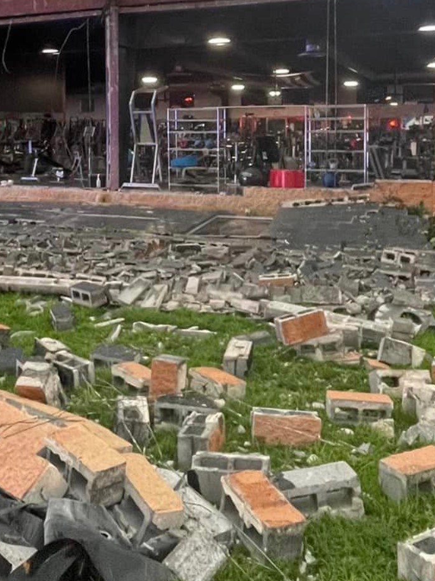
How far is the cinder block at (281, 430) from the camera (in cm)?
465.2
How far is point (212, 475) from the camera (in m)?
3.949
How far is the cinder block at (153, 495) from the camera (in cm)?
353.7
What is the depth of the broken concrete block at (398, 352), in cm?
613.7
